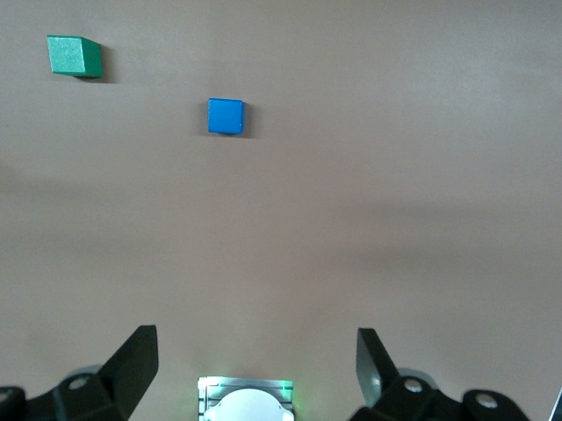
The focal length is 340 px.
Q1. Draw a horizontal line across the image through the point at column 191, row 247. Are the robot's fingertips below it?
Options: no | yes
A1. yes

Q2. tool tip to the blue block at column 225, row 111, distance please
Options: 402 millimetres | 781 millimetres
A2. 402 millimetres

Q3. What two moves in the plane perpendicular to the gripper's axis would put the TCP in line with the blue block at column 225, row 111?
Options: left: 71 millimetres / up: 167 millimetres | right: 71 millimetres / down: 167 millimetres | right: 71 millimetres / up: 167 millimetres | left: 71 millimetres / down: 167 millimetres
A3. left: 71 millimetres / up: 167 millimetres

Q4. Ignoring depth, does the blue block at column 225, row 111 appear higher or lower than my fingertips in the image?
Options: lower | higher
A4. higher

